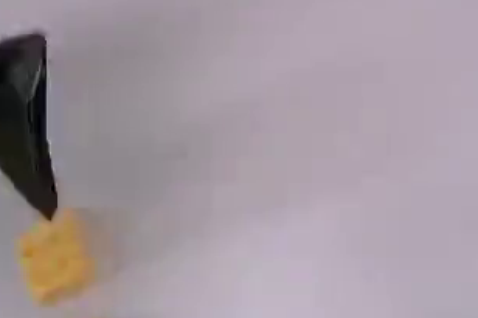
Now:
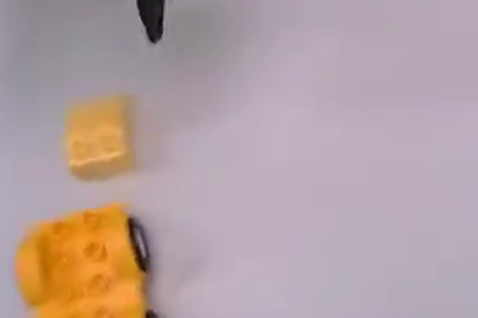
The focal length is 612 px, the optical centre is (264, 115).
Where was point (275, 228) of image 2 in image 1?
[244, 300]
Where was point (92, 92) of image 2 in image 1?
hidden
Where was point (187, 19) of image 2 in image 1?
[113, 114]
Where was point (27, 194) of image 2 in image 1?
out of view
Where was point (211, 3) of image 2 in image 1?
[133, 92]
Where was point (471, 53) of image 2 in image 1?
[387, 73]
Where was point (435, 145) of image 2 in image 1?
[375, 174]
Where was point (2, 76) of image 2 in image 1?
out of view
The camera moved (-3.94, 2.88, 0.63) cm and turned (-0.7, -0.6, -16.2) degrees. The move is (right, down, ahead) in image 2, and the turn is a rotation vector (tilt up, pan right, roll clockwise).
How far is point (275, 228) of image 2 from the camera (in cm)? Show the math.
Same point in image 1: (244, 300)
Lens distortion: small
With the camera's turn undone = (244, 300) rotated by (0.7, 0.6, 16.2) degrees = (201, 280)
Disparity in x = 201 - 275 = -74 px
Pixels from centre = 201 - 264 = -63 px
Depth = (focal length * move right - pixels from centre * move ahead) / disparity = (612 * (-3.94) - (-63) * 0.63) / (-74) = (-2411.28 - (-39.69)) / (-74) = -2371.59 / (-74) = 32.0 cm
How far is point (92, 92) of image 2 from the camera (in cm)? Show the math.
Same point in image 1: hidden, so can't triangulate
Estimated depth ~ 36.6 cm
